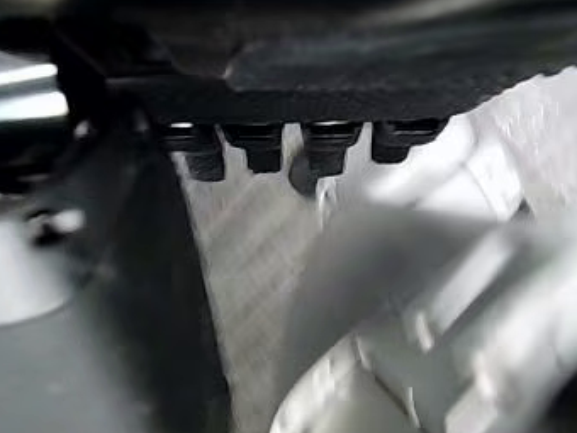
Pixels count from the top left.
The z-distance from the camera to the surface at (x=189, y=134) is 109 mm.
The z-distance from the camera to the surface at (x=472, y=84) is 66 mm.
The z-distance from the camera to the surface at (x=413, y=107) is 82 mm.
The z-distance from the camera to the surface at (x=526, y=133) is 592 mm.
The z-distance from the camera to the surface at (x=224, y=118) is 85 mm.
